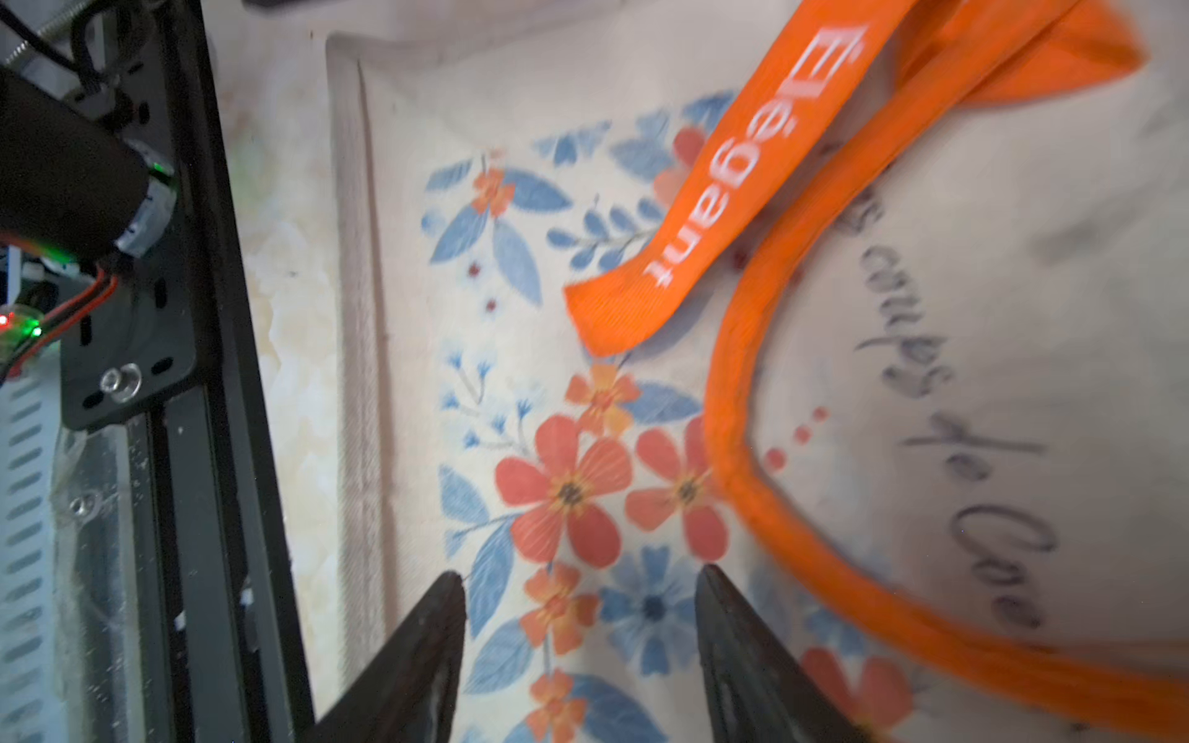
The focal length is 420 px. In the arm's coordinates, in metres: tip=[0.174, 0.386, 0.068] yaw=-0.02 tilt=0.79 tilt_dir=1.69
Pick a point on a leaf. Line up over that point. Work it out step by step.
Leaf: at (514, 259)
Going straight down, the gripper lands at: (602, 564)
Error right in the picture ≈ -0.036 m
Error up in the picture ≈ 0.109 m
Picture right, in the arm's axes = (cos(yaw), sin(yaw)) = (cos(-0.02), sin(-0.02)) = (1.000, -0.020)
Picture up, in the arm's axes = (-sin(yaw), cos(yaw)) = (0.020, 1.000)
Move = error right × picture right + error up × picture up = -0.036 × (1.000, -0.020) + 0.109 × (0.020, 1.000) = (-0.034, 0.110) m
New position = tip + move = (0.174, 0.386) + (-0.034, 0.110) = (0.140, 0.496) m
Length of the move = √((-0.034)² + 0.110²) = 0.115 m
Lined up before moving (within 0.02 m)? 0.115 ≥ 0.02, so no
